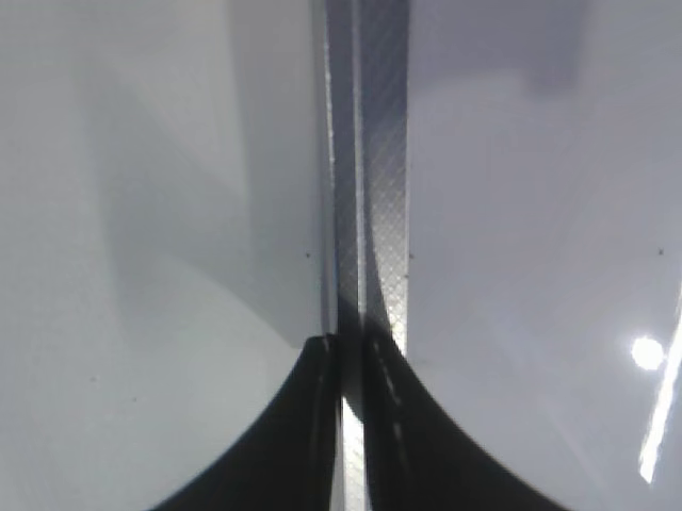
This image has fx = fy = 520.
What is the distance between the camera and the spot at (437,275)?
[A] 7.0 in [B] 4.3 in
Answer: [B]
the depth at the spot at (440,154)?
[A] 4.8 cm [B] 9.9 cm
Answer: [B]
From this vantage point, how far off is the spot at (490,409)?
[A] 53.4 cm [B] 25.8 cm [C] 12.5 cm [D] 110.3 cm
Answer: [C]
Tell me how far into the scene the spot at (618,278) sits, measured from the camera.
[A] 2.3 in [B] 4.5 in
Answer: [B]
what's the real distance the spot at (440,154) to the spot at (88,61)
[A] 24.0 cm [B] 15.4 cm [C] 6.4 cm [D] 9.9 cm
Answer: [C]
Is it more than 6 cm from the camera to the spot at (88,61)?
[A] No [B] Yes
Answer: [B]
